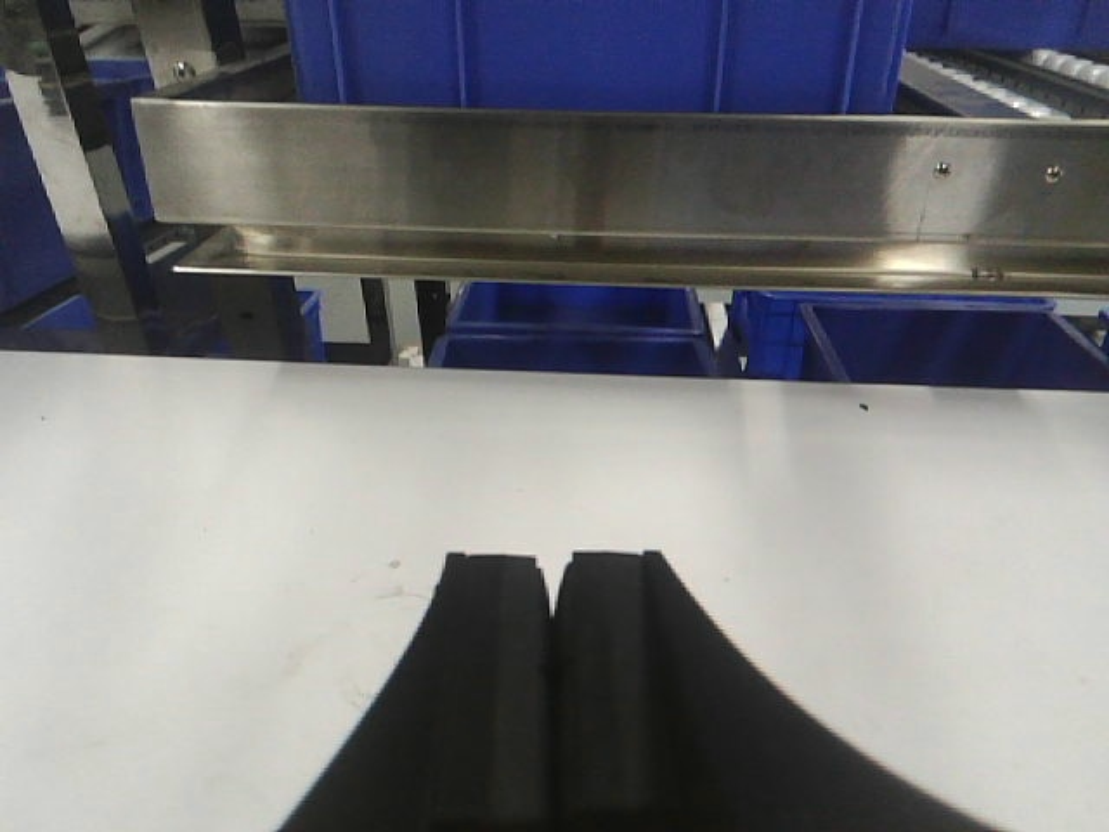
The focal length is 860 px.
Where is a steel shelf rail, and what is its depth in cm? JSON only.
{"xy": [605, 172], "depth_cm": 47.0}
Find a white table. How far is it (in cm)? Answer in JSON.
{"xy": [208, 503], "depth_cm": 46.5}
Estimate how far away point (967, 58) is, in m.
0.924
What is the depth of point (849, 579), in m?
0.422
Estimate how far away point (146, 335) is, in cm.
67.9
